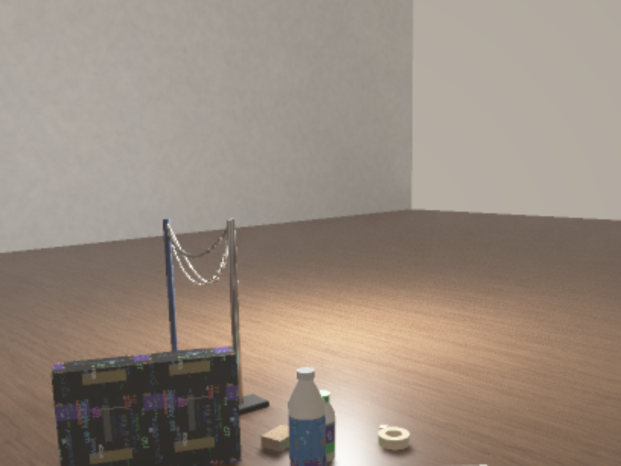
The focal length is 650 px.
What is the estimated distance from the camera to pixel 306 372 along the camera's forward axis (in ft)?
3.441

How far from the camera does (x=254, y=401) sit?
4.532 ft

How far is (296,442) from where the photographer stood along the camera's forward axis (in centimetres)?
104.8

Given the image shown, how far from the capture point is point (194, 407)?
3.597 ft

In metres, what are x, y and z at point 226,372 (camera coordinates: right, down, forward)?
(-0.146, 0.243, 1.106)

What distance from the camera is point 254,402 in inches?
54.03

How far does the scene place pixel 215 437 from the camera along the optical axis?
1112mm

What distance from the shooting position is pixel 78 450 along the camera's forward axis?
104.8 cm

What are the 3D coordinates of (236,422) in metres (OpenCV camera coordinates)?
(-0.130, 0.336, 1.121)

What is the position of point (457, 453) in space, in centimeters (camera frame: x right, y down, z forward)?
(26.4, 39.9, 114.5)

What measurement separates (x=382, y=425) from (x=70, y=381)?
59.2cm

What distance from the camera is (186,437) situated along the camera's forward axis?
109.8cm

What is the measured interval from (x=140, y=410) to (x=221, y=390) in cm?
13.8

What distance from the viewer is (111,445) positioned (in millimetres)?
1063
